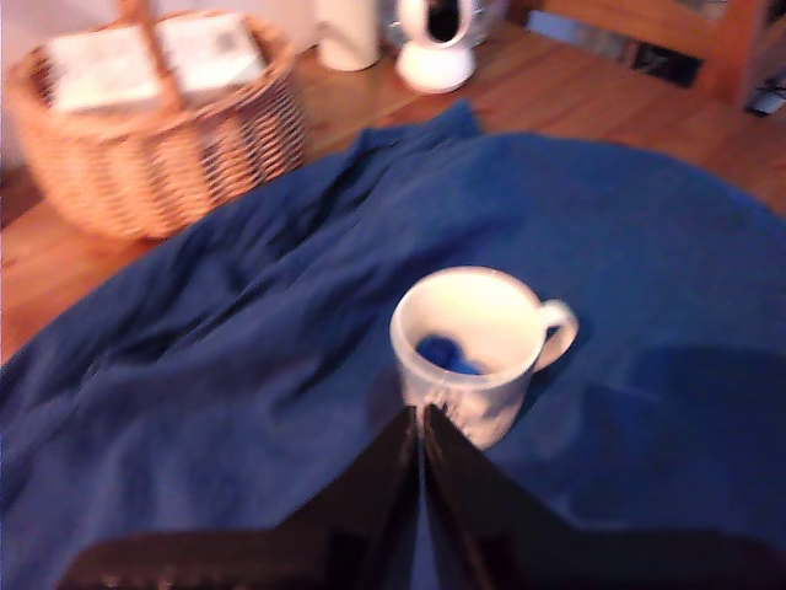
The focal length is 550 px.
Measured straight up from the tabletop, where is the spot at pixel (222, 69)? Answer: about 4.6 inches
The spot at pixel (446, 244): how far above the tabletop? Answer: about 1.5 inches
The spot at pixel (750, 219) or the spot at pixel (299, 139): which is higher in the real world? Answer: the spot at pixel (299, 139)
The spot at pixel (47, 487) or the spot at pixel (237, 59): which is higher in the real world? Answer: the spot at pixel (237, 59)
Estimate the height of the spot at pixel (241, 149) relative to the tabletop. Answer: about 3.1 inches
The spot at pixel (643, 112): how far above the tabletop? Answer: about 0.0 inches
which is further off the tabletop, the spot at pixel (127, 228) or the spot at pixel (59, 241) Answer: the spot at pixel (127, 228)
